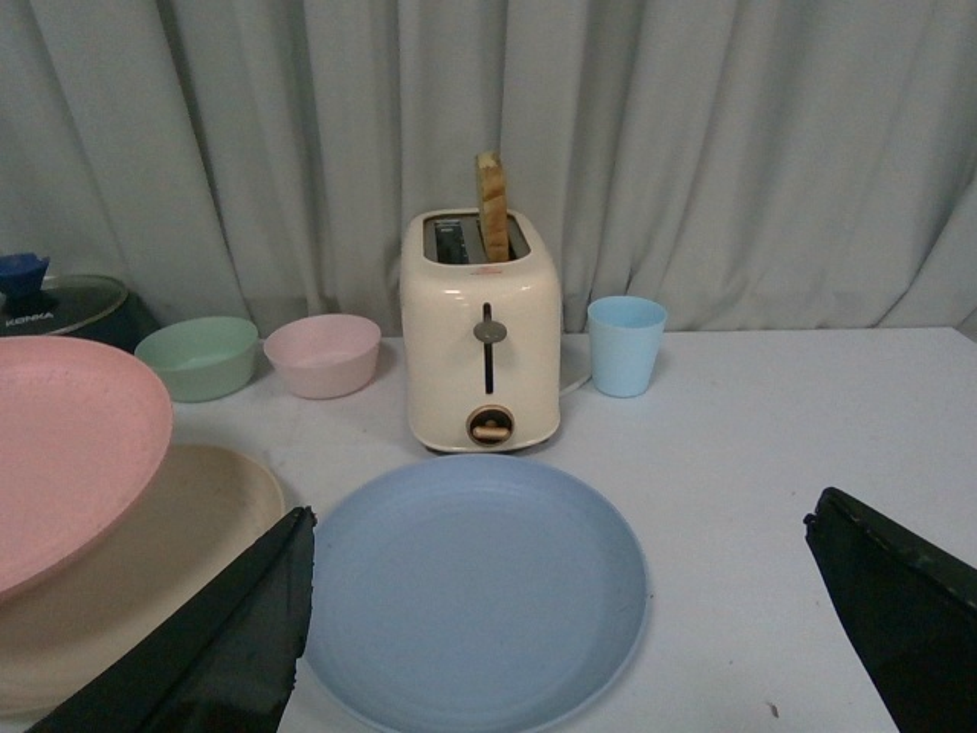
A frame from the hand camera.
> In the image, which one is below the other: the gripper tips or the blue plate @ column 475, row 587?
the blue plate @ column 475, row 587
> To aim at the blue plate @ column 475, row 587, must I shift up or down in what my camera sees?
down
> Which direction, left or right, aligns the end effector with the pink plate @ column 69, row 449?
left
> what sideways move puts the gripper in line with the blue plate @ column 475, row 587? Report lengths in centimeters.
left: 1.8cm
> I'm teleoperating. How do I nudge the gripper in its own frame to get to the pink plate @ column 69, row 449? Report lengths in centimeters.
left: 28.7cm / down: 17.4cm / forward: 24.3cm
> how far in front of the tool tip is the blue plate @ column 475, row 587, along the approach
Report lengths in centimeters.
20.2cm
